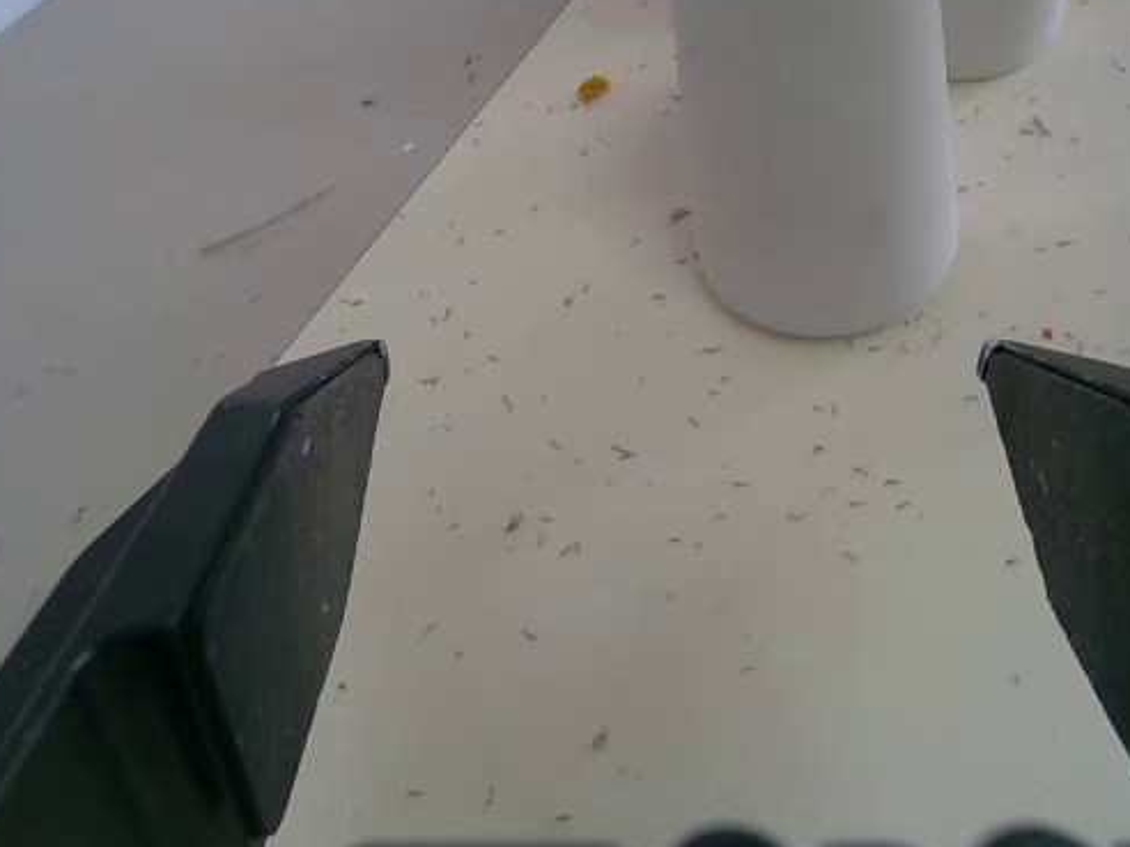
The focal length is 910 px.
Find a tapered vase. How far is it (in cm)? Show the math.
Position in the image: (811, 74)
Opposite edges: (679, 71), (942, 46)
Apparent size = √((942 − 679)² + (71 − 46)²) = 264 px
Real size ≈ 6.5 cm
Distance from the camera = focal length × real size / apparent size = 910 × 6.5 / 264 = 22.4 cm
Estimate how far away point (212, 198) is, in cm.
39.8
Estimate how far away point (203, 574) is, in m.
0.061
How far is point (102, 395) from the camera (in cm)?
34.2
